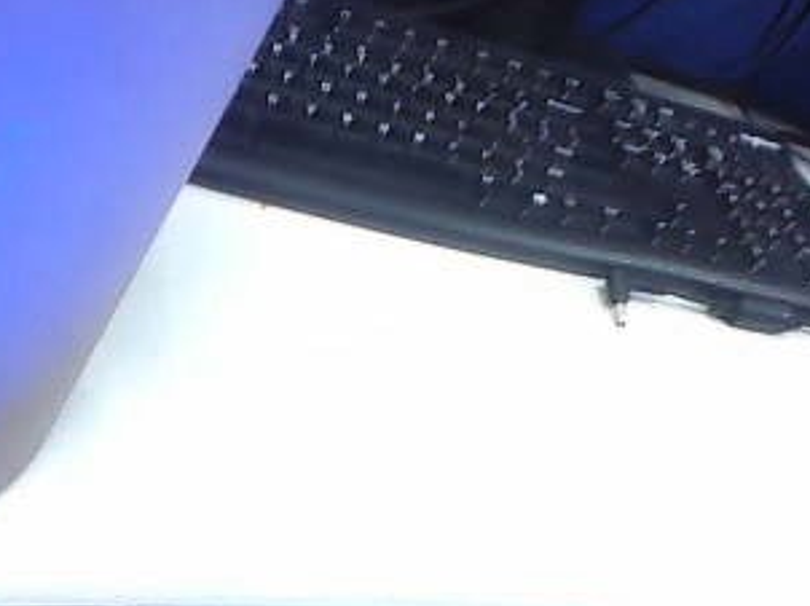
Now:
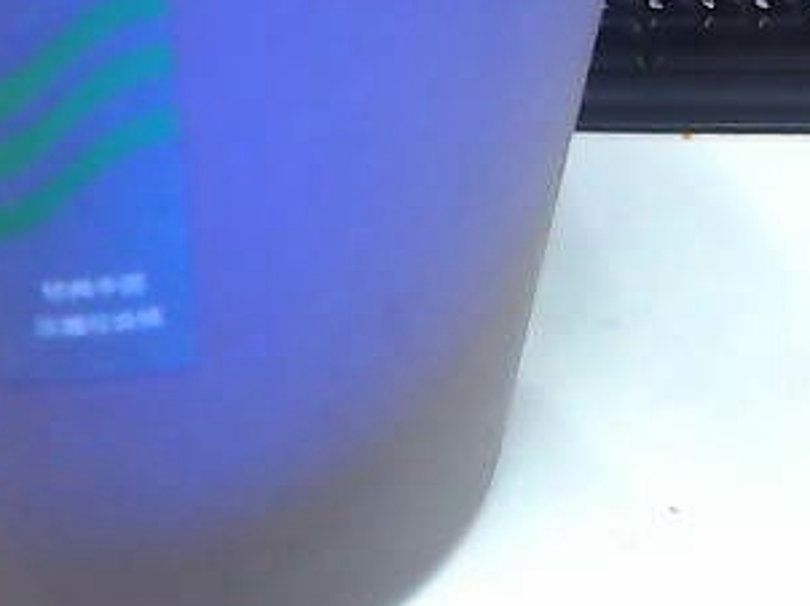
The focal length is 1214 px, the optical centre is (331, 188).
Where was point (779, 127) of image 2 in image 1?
[327, 216]
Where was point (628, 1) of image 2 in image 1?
[256, 89]
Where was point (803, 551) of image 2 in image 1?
[214, 531]
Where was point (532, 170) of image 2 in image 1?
[99, 305]
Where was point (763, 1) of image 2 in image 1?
[349, 115]
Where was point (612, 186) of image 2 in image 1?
[194, 241]
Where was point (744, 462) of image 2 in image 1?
[202, 468]
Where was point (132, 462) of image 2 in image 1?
out of view
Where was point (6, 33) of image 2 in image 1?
out of view
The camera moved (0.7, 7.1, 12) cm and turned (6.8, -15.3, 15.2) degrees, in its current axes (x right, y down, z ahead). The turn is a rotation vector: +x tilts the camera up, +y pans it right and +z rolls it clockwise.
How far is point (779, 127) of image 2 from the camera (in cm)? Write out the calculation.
In image 1: (327, 216)
Lens distortion: small
Corrected for the turn = (327, 216) rotated by (-6.8, 15.3, -15.2) degrees = (685, 320)
Parallax in y = 320 - 127 = 193 px
Pixels from centre = 320 - 188 = 132 px
Depth = (focal length * move down - pixels from centre * move ahead) / parallax = (1214 * 7.1 - 132 * 12) / 193 = (8619.4 - 1584) / 193 = 7035.4 / 193 = 36.5 cm
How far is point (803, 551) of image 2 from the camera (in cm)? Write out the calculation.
In image 1: (214, 531)
Lens distortion: small
Corrected for the turn = (214, 531) rotated by (-6.8, 15.3, -15.2) degrees = (660, 677)
Parallax in x = 660 - 803 = -143 px
Pixels from centre = 660 - 331 = 329 px
Depth = (focal length * move right - pixels from centre * move ahead) / parallax = (1214 * 0.7 - 329 * 12) / (-143) = (849.8 - 3948) / (-143) = -3098.2 / (-143) = 21.7 cm
